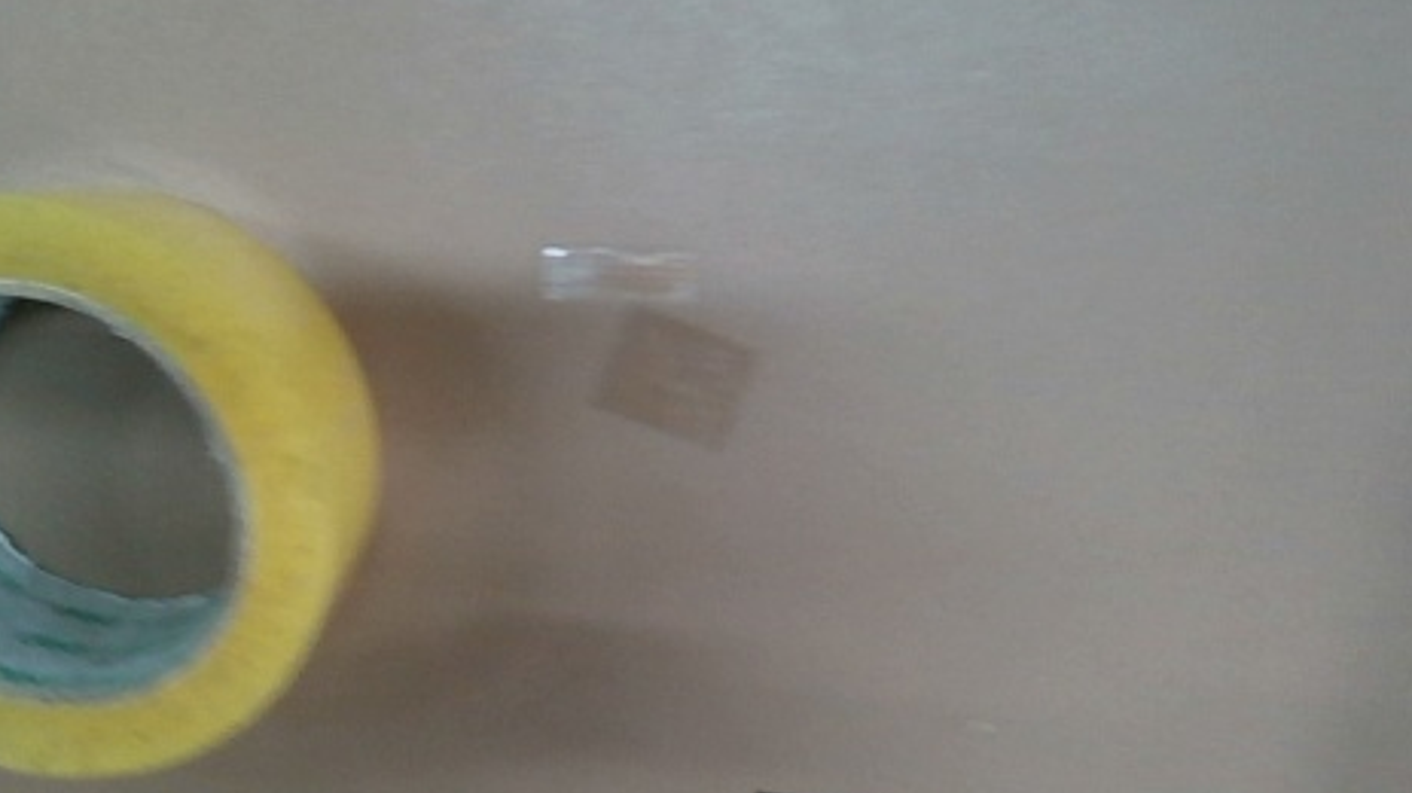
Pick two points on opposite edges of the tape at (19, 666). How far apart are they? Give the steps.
True size ≈ 10.5 cm
Opposite edges: (51, 193), (51, 773)
Size in pixels = 773 - 193 = 580 px
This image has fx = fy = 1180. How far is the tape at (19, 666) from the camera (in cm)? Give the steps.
Depth = focal length * true size / size in pixels = 1180 * 10.5 / 580 = 21.4 cm
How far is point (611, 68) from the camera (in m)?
0.23
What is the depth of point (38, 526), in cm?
26.0
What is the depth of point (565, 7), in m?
0.23
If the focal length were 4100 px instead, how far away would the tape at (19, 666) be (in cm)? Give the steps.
Depth = focal length * true size / size in pixels = 4100 * 10.5 / 580 = 74.2 cm
